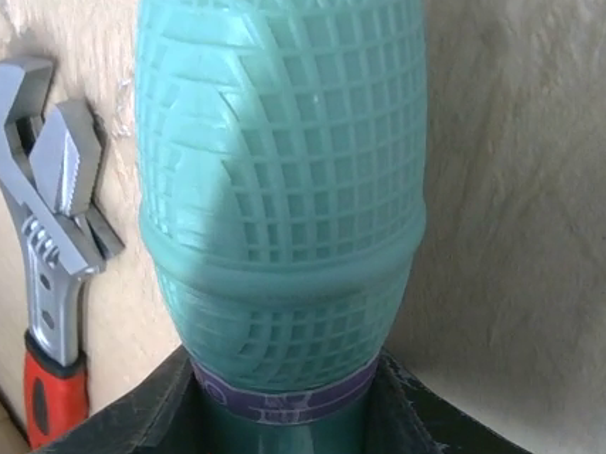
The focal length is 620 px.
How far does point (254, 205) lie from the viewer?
0.249ft

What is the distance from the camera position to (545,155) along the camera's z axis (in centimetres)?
10.8

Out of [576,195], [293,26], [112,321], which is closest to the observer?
[293,26]

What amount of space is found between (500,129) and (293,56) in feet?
0.183

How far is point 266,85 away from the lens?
0.070 meters

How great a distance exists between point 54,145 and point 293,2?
5.32 inches

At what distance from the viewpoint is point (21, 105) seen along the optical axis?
190 millimetres

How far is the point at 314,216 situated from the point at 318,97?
14 mm

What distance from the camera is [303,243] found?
0.078m

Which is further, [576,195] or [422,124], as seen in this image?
[576,195]

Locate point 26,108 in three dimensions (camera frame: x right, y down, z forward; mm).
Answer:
(-85, -36, 192)

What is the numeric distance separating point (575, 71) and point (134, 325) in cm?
16.8

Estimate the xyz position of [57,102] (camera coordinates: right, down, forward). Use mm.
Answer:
(-76, -38, 194)

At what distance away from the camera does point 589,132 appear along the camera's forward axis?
0.336 feet

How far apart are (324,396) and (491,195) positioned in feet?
0.162

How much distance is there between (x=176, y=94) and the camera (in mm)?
74

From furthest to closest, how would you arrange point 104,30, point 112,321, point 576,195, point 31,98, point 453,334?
1. point 112,321
2. point 31,98
3. point 104,30
4. point 453,334
5. point 576,195

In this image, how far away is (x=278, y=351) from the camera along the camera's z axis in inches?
3.54

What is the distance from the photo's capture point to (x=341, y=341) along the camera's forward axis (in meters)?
0.091

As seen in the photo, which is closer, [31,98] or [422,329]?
[422,329]

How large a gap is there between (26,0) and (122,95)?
46 mm

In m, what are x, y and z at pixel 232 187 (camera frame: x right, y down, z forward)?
(-0.009, -0.005, 0.075)
